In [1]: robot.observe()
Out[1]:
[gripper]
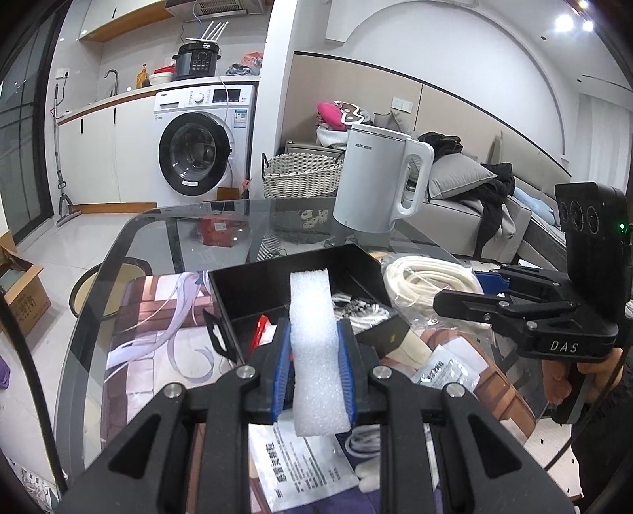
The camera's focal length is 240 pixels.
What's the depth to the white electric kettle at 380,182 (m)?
About 0.463 m.
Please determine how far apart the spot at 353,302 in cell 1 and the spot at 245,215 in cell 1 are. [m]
About 0.353 m.
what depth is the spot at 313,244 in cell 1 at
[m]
About 0.450 m.
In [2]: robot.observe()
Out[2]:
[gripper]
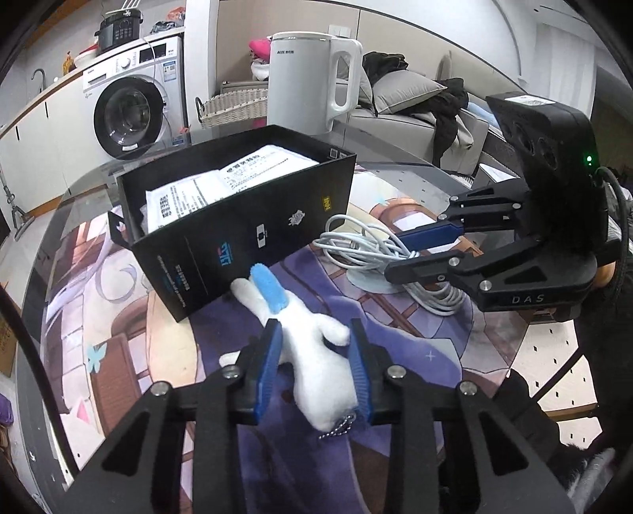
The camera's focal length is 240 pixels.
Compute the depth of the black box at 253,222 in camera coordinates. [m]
About 0.151 m.
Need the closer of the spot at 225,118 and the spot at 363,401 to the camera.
The spot at 363,401.
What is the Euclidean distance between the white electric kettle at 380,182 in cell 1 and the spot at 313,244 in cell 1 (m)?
About 0.187 m.
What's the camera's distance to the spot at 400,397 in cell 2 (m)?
About 0.068 m.
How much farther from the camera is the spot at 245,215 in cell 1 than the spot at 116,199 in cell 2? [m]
0.256 m.
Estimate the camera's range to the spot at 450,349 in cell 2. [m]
About 0.150 m.
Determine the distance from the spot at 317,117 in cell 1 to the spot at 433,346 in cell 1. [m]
About 1.787 m.
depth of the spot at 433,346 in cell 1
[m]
About 0.264 m.
